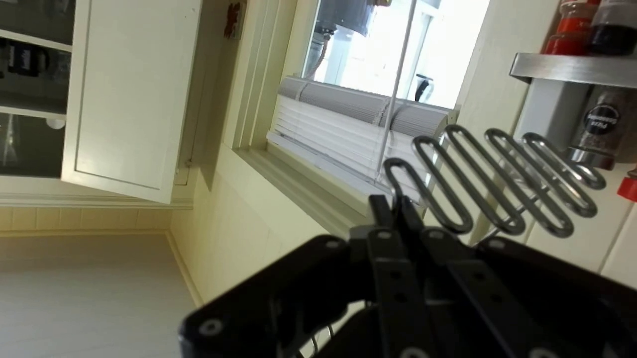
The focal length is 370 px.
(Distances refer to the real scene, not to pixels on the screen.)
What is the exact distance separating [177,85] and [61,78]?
1.618 ft

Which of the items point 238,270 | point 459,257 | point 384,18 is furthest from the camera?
point 384,18

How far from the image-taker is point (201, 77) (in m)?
1.471

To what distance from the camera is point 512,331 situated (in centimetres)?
7.5

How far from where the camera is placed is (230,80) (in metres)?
1.367

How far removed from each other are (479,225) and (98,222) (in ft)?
6.038

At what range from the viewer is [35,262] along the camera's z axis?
148.6 cm

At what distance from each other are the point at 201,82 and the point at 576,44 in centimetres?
134.8

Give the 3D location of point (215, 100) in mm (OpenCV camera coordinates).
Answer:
(-431, -328, 1489)

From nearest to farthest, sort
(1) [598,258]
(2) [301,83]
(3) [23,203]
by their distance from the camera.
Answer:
1. (1) [598,258]
2. (2) [301,83]
3. (3) [23,203]

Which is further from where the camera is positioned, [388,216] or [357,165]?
[357,165]

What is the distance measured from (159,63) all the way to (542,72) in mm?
1194

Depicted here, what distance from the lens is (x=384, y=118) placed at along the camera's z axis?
31.43 inches

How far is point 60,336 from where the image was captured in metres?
1.166

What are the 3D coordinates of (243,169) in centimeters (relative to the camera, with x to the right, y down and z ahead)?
(-25.7, -3.7, 120.4)

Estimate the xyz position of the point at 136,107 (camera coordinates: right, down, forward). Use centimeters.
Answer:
(-64.8, -25.6, 128.0)

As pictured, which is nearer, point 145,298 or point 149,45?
point 149,45

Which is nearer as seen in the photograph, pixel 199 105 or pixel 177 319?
pixel 177 319

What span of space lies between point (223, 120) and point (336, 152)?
25.58 inches

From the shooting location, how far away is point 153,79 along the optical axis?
1.255 metres

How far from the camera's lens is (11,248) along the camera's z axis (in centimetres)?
153.3

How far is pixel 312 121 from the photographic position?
104.6 centimetres

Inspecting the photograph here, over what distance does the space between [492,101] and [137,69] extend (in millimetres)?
1171
